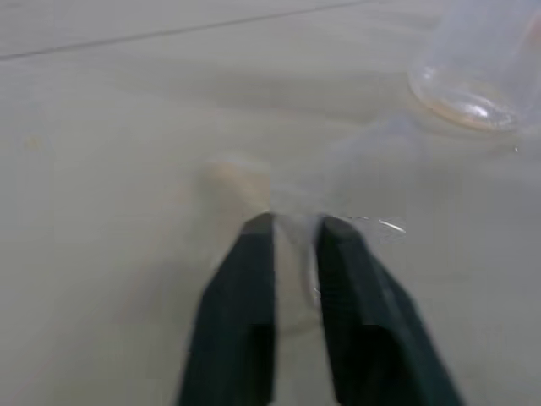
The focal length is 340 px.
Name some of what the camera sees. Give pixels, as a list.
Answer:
- funnel (292, 242)

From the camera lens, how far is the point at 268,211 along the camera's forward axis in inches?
4.37

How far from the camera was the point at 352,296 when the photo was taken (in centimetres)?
6.5

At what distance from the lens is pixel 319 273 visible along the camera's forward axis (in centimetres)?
8.3

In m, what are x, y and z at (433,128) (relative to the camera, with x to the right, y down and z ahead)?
(0.096, -0.045, 0.195)

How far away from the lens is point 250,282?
0.216ft

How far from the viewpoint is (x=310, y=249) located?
97mm

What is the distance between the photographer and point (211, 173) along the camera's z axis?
0.453 feet

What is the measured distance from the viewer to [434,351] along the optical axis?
60 millimetres

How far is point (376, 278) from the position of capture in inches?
2.67

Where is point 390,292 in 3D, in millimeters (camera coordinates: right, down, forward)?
(24, 17, 66)
